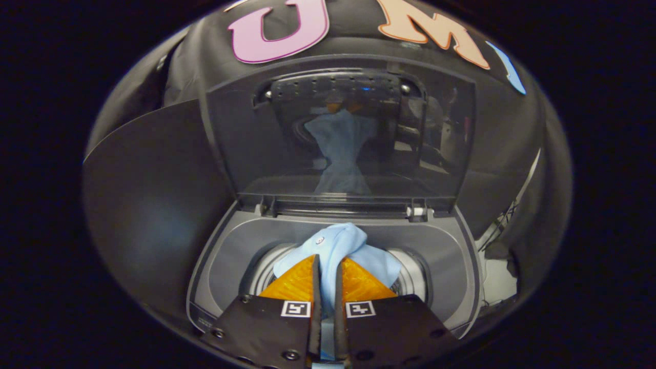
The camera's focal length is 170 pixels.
estimated depth of the washer at pixel (230, 245) (cm) ... 20.3
range to the shirt at pixel (342, 251) (cm) ... 13.5
range to the lid at pixel (246, 143) (cm) ... 20.7
the point at (219, 167) depth value (cm) ... 23.9
greater camera distance (the point at (405, 82), the point at (291, 217)) ... point at (291, 217)
range the lid at pixel (246, 143) to the washer at pixel (230, 245) (cm) ... 17.1
est. distance the point at (222, 187) to the shirt at pixel (342, 251) (cm) ... 24.5
the point at (442, 151) observed depth (cm) ... 17.6
